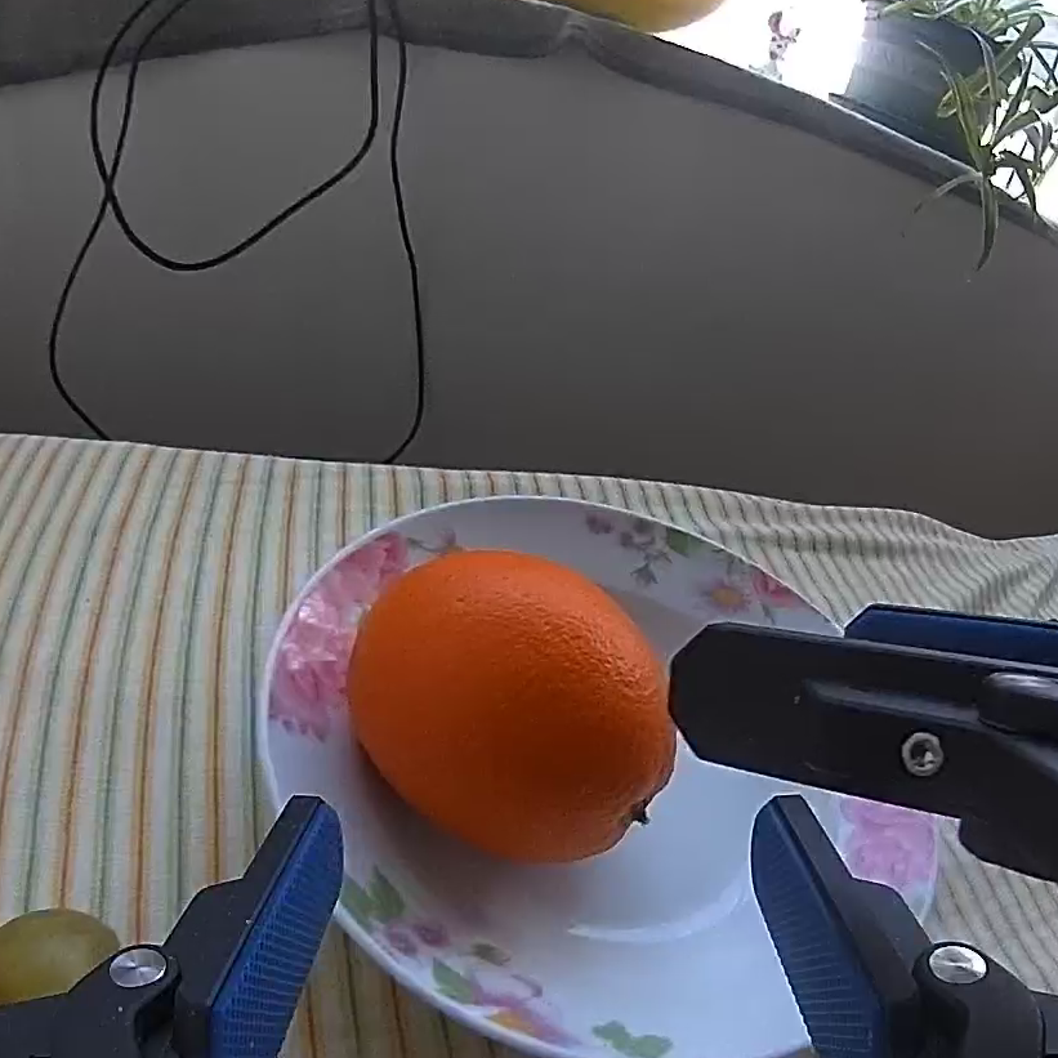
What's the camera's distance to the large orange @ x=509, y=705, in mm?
around 151 mm
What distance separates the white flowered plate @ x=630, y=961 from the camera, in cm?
around 16.5 cm
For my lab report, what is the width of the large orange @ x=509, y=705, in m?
around 0.072 m
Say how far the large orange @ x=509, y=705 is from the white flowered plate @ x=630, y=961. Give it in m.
around 0.068 m
